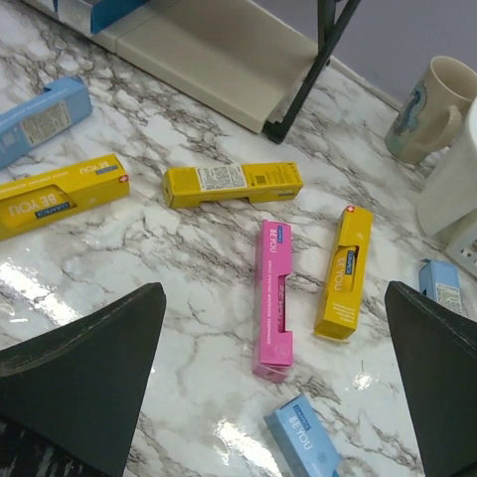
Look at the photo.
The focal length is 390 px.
Tell the distance of the fingers tips to the yellow Curaprox toothpaste carton @ (15, 208). Give it in m.
=> That's about 0.337 meters.
Looking down the gripper's axis, how far ahead of the tips is the pink carton @ (273, 253), in m?
=> About 0.176 meters, forward only.
Quick one: fingertip distance to the light blue carton @ (307, 447), in m?
=> My estimate: 0.239 meters.
